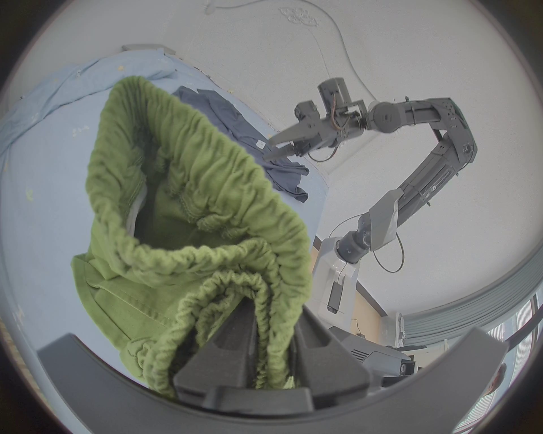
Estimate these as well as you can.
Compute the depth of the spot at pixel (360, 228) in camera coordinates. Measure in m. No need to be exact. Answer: 0.35 m, roughly.
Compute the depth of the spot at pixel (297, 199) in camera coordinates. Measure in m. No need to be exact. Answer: 0.48 m, roughly.
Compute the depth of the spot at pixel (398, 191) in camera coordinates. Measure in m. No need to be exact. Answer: 0.26 m, roughly.
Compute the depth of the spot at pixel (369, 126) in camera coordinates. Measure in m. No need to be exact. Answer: 0.22 m, roughly.
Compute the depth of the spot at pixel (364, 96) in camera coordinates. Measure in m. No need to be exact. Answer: 0.46 m, roughly.
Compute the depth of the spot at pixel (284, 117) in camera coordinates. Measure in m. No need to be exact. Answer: 0.67 m, roughly.
